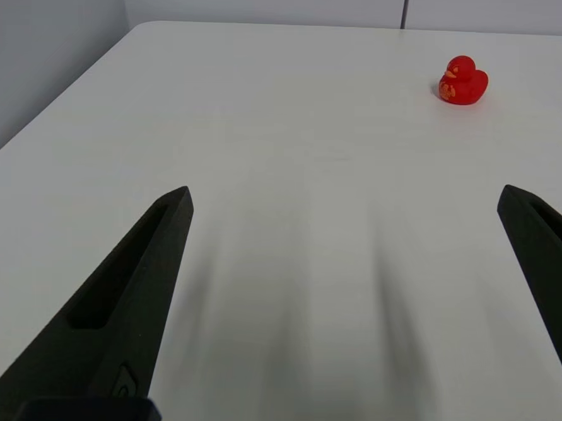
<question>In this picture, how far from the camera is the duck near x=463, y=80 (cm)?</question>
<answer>~37.6 cm</answer>
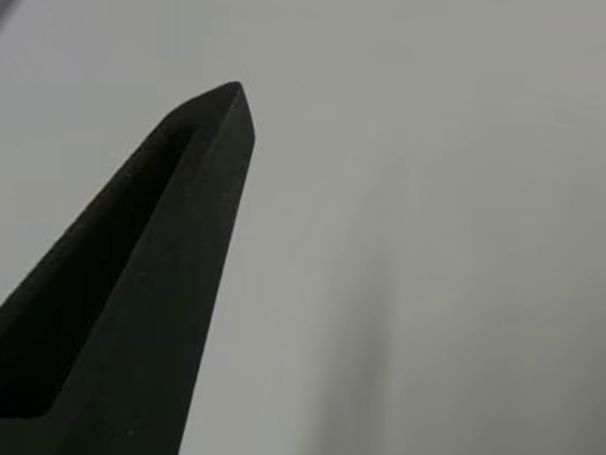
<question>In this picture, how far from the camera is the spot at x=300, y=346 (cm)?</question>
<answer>~26.5 cm</answer>
